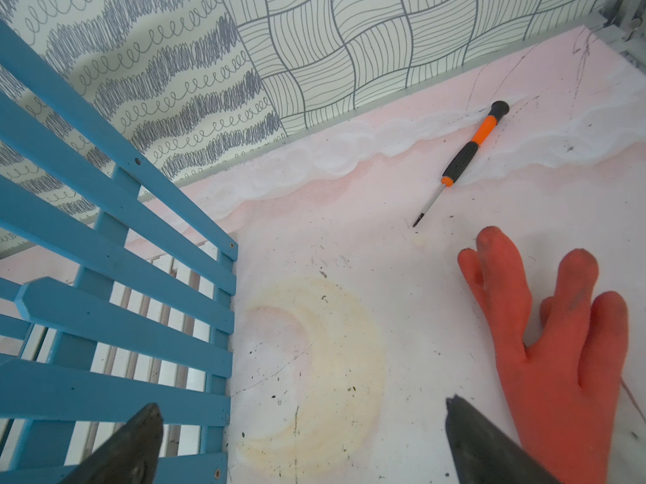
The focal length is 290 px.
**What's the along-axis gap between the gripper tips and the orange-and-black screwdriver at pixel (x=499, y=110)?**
9.5 in

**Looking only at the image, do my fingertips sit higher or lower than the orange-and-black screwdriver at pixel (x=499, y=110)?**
lower

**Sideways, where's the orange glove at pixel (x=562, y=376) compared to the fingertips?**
5.7 in to the right

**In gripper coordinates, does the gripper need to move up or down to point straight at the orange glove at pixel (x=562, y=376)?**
down

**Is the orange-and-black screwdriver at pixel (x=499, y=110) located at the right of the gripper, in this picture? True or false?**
true

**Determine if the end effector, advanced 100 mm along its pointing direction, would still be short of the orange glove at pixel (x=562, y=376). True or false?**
false

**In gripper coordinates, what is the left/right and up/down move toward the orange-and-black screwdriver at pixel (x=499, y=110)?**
7.3 in to the right and 3.0 in up

